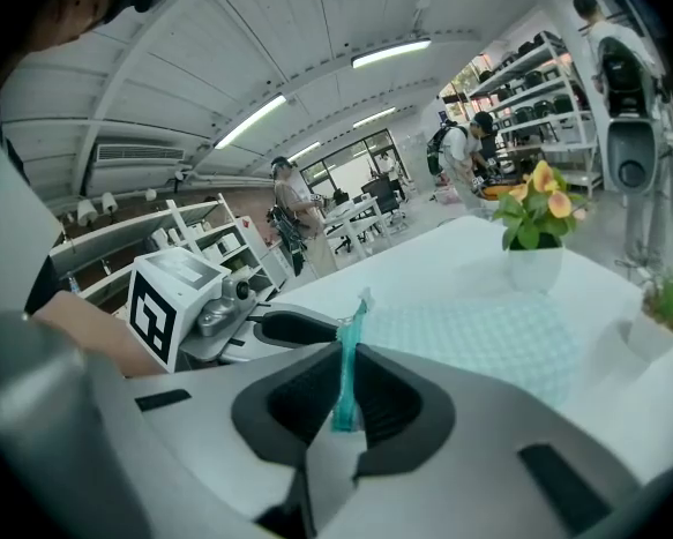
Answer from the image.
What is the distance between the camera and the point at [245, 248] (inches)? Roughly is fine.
111

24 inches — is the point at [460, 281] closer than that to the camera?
Yes.

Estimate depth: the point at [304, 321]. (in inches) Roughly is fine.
6

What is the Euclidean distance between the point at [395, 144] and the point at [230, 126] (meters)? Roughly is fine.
4.59

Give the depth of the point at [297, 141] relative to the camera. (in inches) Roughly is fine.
141

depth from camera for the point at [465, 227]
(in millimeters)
373

